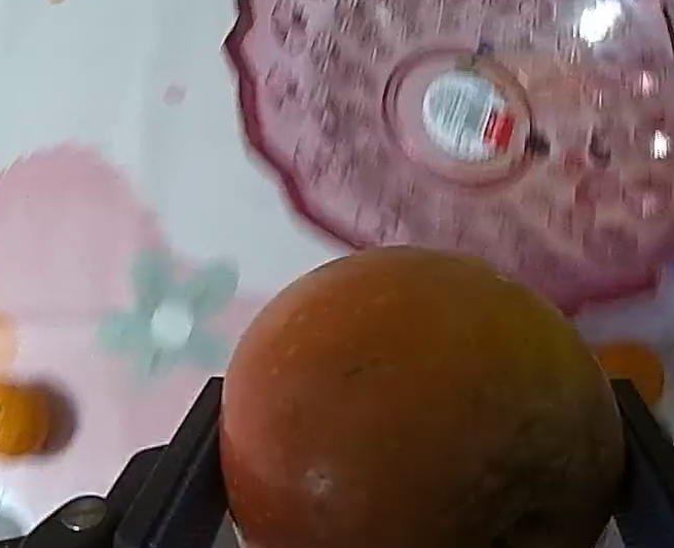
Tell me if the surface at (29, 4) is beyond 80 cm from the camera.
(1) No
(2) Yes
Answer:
(1) No
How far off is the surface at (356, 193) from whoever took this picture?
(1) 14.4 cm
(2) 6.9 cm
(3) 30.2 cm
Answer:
(3) 30.2 cm
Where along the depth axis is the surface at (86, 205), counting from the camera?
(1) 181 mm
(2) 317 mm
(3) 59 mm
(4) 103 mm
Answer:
(2) 317 mm
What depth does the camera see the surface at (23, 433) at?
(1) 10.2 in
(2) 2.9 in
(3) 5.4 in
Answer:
(1) 10.2 in
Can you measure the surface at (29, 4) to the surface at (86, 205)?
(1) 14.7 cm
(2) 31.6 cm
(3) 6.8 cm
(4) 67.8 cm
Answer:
(1) 14.7 cm
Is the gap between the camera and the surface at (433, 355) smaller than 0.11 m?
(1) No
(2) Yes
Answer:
(2) Yes
